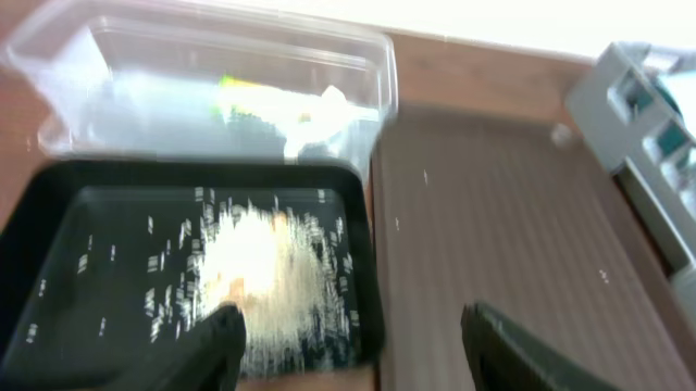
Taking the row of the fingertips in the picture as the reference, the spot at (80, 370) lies below it.
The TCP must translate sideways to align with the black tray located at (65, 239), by 0.235 m left.
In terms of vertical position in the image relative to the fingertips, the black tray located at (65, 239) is further up.
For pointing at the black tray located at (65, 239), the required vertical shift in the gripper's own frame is down.
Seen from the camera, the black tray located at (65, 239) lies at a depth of 0.289 m.
